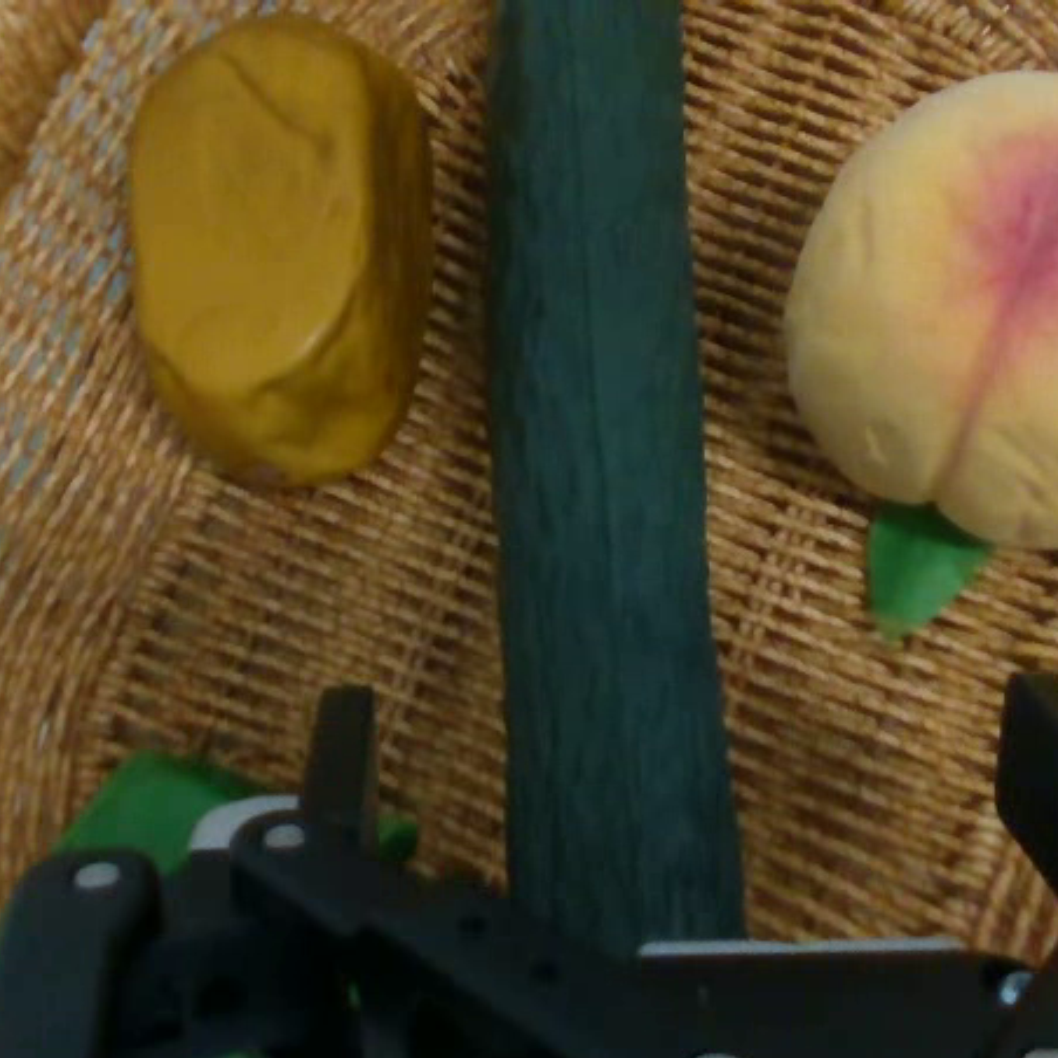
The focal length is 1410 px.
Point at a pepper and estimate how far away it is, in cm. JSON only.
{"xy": [136, 818], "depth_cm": 21.3}
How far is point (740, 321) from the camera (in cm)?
28.5
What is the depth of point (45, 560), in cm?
28.6
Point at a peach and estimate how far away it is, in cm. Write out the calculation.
Position in the image: (1017, 328)
Edges: (993, 76), (993, 541)
Size in pixels = 541 - 76 = 465 px
Actual size ~ 7.4 cm
Distance = focal length * actual size / size in pixels = 1410 * 7.4 / 465 = 22.4 cm
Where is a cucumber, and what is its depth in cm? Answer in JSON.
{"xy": [607, 422], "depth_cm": 23.2}
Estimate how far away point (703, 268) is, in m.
0.289
